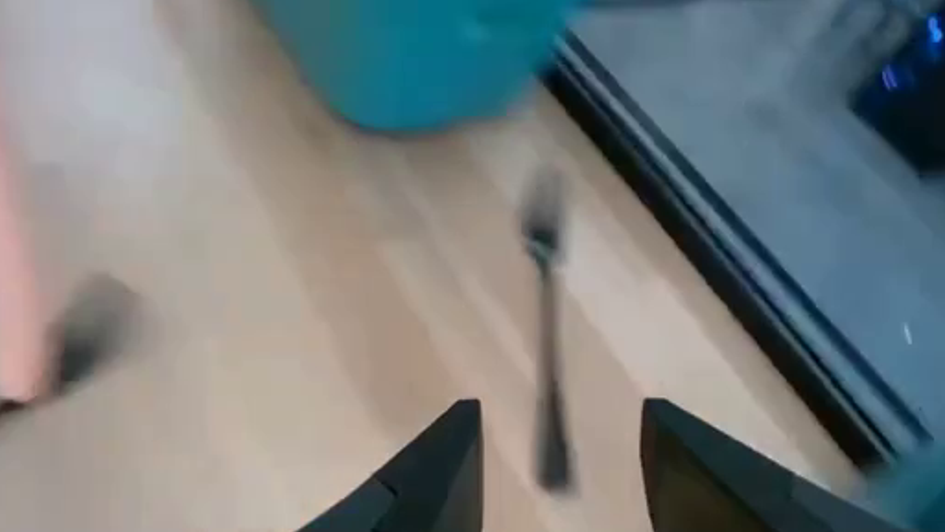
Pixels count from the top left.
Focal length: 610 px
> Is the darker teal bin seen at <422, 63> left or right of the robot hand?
Easy: left.
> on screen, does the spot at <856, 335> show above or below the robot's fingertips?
The spot at <856, 335> appears above the robot's fingertips in the shot.
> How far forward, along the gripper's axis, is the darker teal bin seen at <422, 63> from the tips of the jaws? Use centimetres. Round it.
27cm in the pointing direction.
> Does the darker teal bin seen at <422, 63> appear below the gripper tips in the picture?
No.
